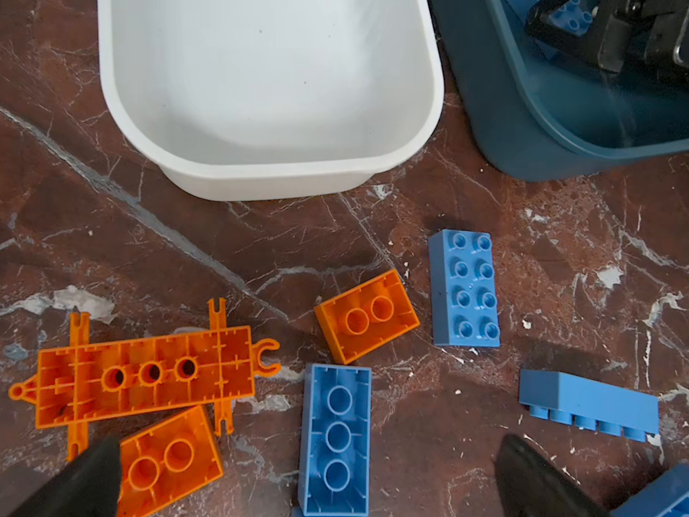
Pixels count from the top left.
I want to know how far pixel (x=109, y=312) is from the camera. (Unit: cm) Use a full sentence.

The camera is separated from pixel (x=109, y=312) by 19.4 centimeters.

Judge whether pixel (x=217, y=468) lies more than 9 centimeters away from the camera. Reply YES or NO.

YES

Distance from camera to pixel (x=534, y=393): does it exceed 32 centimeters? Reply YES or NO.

NO

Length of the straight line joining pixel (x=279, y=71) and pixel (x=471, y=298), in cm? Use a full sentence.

The Euclidean distance from pixel (x=279, y=71) to pixel (x=471, y=298) measures 17.9 centimeters.

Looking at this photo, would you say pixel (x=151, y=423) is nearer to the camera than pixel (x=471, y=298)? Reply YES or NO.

YES

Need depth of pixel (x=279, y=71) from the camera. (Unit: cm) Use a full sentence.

Looking through the camera, pixel (x=279, y=71) is about 24.6 centimeters away.

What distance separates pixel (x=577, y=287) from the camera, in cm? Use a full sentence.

The z-distance from the camera to pixel (x=577, y=287) is 28.0 centimeters.

